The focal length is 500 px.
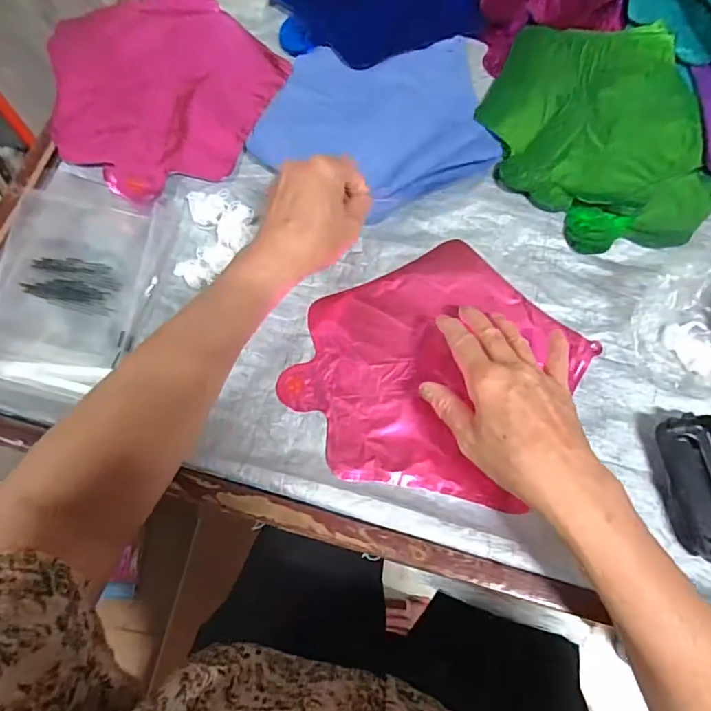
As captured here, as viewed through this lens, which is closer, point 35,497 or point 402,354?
point 35,497

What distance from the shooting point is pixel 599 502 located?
299 millimetres

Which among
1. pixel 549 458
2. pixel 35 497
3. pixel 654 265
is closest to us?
pixel 35 497

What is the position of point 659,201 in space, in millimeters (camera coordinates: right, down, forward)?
(296, -150, 486)

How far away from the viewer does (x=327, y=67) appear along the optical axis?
538mm

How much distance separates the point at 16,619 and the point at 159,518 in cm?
90.1

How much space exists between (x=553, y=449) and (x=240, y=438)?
9.42 inches

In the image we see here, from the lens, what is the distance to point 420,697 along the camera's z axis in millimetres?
367

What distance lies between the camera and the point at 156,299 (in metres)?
0.453

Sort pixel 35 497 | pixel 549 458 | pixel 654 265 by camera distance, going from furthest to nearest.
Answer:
pixel 654 265
pixel 549 458
pixel 35 497

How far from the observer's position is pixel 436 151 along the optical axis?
0.504 metres

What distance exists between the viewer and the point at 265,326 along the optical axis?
1.458ft

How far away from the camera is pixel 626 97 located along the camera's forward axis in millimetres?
528

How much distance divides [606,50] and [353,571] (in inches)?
25.66

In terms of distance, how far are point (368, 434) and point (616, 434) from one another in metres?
0.211

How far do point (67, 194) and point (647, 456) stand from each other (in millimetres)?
571

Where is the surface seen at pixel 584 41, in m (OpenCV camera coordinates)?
(0.253, -0.346, 0.550)

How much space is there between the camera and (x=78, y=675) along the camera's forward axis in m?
0.238

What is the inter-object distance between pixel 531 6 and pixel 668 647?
25.07 inches

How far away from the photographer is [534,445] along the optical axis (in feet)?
1.034

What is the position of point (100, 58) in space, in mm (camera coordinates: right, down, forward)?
(-266, -311, 521)

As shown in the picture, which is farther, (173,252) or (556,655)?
(556,655)
